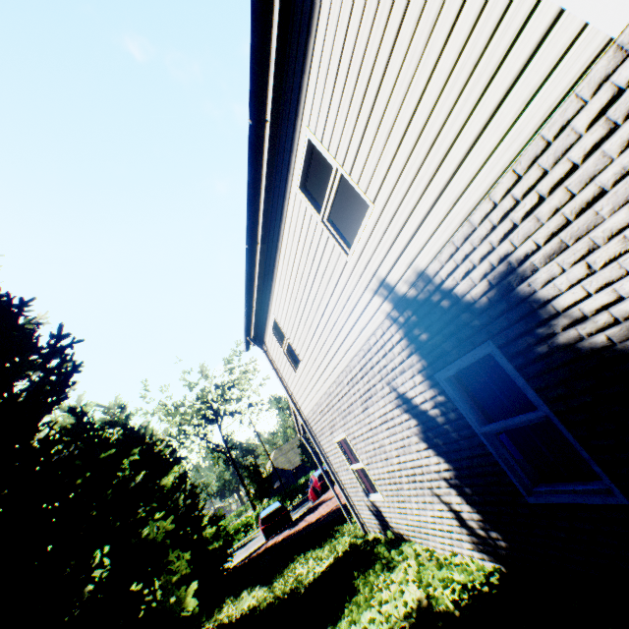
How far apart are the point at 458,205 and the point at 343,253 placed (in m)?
1.97

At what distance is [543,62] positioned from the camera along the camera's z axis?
1958mm

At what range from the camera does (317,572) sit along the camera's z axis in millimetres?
8820

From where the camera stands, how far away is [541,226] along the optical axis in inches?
90.7

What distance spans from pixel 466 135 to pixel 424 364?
100 inches

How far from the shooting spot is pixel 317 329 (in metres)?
6.38

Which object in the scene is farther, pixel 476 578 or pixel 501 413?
pixel 476 578

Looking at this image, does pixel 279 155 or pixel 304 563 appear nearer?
pixel 279 155

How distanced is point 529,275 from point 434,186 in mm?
1140

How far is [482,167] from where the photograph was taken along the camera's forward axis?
8.20 ft

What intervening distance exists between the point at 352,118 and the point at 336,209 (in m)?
3.85

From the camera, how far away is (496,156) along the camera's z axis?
2.38 meters

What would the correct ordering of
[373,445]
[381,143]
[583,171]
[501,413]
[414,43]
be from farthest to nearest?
[373,445] → [501,413] → [381,143] → [414,43] → [583,171]

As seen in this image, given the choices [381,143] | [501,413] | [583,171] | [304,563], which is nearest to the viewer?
[583,171]

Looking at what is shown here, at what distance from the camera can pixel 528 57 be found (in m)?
2.01

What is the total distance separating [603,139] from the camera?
1.86 meters

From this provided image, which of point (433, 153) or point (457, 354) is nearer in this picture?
point (433, 153)

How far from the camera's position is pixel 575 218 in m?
2.11

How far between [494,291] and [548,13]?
1.85 m

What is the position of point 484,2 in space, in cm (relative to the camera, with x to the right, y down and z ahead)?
(113, -208, 210)

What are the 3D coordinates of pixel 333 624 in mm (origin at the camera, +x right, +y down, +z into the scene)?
(370, 5985, 6070)

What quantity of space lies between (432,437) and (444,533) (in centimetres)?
202

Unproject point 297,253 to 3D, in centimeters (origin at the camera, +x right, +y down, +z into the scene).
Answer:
(-32, -115, 588)
